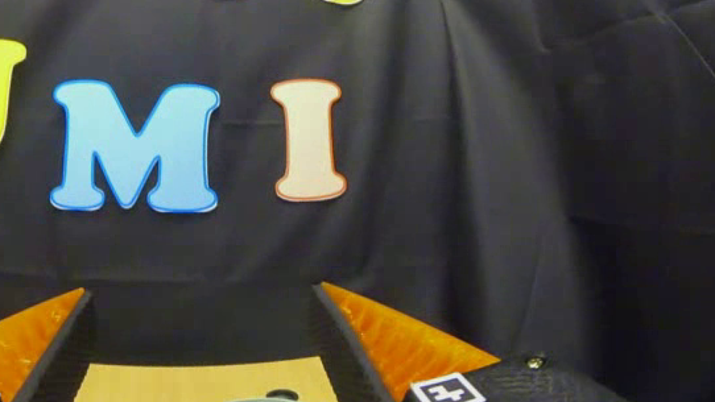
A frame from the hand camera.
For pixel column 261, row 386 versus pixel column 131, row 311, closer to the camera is pixel column 261, row 386.
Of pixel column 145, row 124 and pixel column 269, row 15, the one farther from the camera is pixel column 269, row 15.
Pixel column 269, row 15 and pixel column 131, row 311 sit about 82.1 centimetres from each other.
